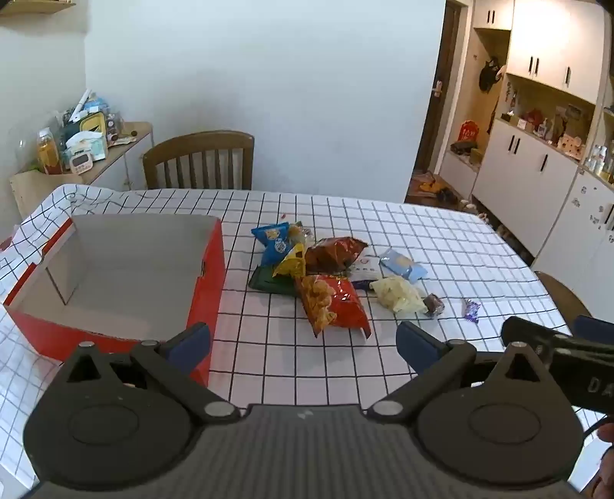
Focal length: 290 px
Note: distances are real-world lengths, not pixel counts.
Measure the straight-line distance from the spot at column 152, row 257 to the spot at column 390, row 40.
They're about 123.1 centimetres apart.
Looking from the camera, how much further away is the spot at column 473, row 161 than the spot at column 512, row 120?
62.9 centimetres more distance.
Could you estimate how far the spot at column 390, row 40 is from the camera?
It's roughly 93.9 centimetres from the lens.
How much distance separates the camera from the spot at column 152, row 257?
It's 42.2 centimetres away.
